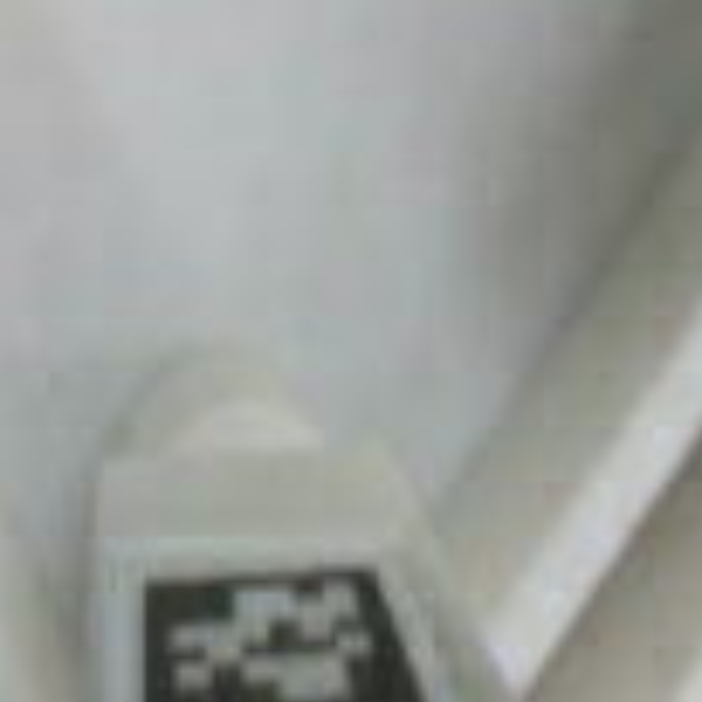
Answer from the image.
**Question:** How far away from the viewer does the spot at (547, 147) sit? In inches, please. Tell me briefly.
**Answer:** 6.0 inches or so.

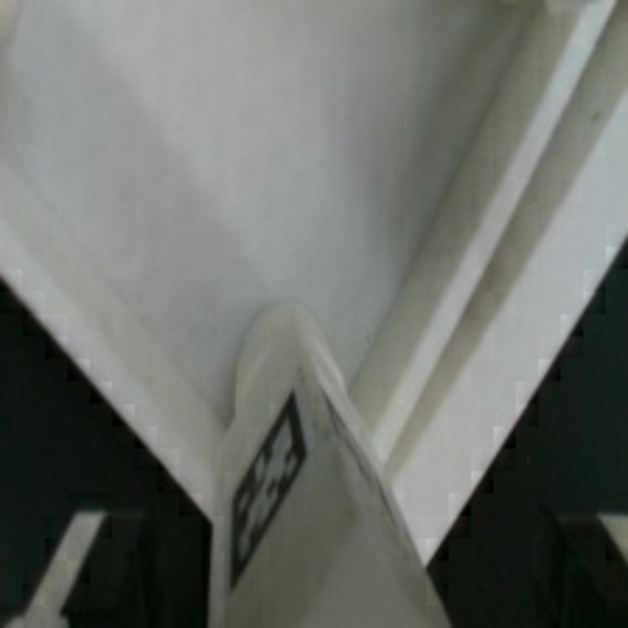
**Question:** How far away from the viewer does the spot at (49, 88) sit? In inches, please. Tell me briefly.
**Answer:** 4.9 inches or so.

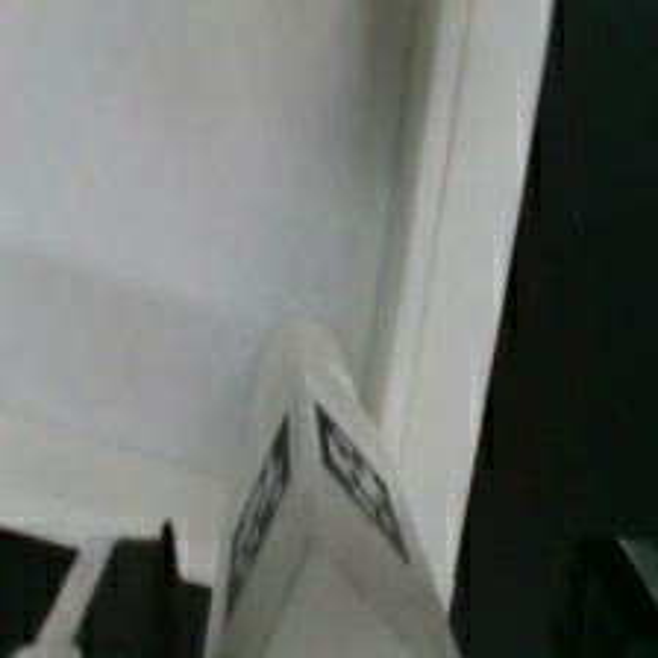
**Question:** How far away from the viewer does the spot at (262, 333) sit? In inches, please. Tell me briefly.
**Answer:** 5.7 inches or so.

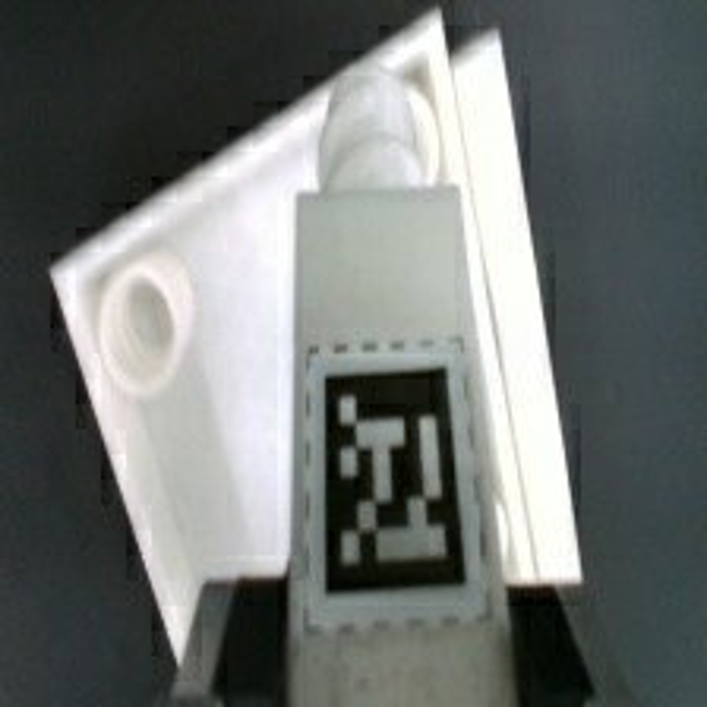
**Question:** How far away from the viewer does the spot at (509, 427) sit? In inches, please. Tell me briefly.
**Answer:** 9.1 inches or so.

